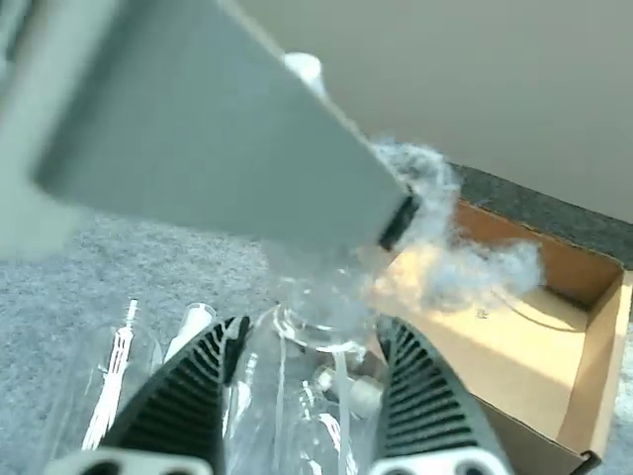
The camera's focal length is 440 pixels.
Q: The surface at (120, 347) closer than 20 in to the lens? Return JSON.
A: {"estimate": true}
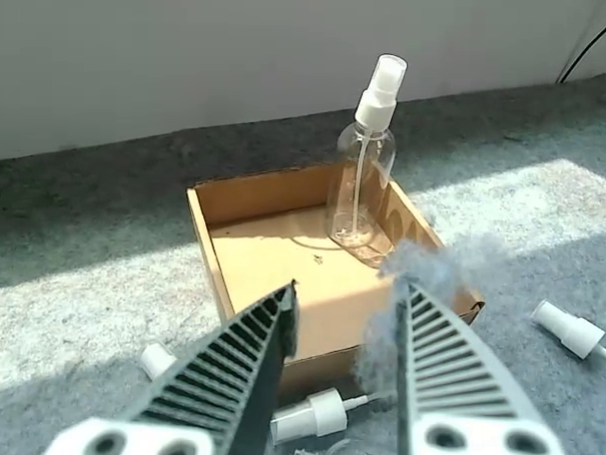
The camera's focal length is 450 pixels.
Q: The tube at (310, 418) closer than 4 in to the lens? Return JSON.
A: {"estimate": false}
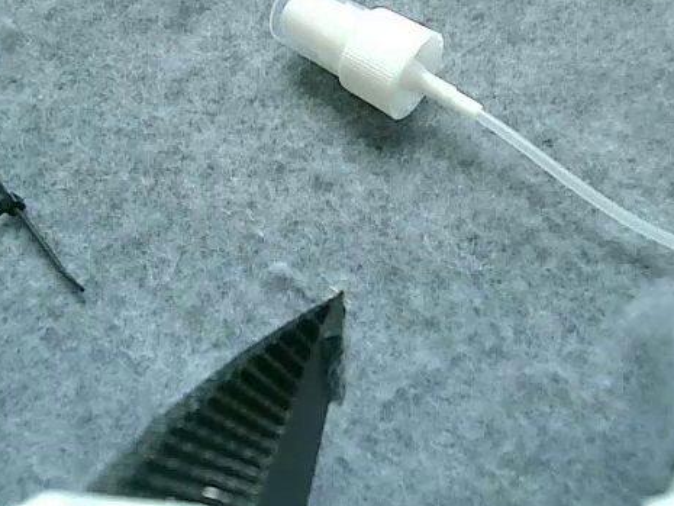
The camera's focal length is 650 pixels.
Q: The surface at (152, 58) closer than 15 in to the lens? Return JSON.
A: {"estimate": true}
